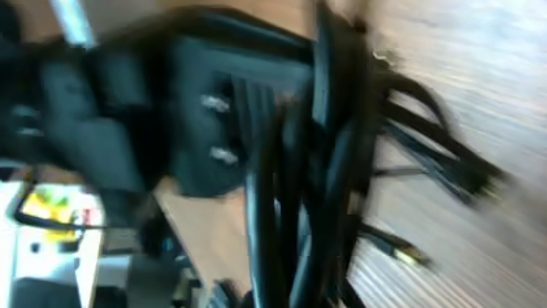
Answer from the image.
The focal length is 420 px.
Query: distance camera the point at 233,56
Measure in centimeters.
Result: 14.0 cm.
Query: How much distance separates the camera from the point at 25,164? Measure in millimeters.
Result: 179 mm.
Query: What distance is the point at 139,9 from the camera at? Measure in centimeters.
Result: 15.7 cm.
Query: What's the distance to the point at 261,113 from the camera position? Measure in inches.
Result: 5.9 in.
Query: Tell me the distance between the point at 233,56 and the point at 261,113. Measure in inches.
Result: 0.9 in.
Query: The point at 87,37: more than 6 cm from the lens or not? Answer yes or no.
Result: Yes.
